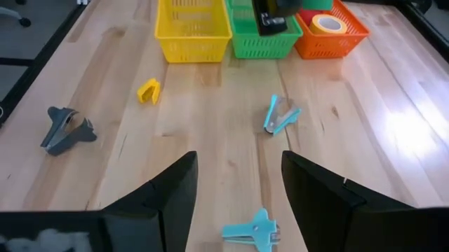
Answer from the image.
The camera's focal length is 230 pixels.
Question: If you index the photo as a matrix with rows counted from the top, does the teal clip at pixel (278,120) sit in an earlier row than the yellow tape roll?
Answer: no

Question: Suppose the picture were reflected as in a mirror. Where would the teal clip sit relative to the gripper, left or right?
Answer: left

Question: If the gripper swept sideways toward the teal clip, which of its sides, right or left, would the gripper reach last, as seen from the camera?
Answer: right

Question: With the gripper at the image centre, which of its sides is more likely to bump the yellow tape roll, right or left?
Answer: right

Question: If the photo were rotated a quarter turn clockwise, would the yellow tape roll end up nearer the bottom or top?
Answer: bottom

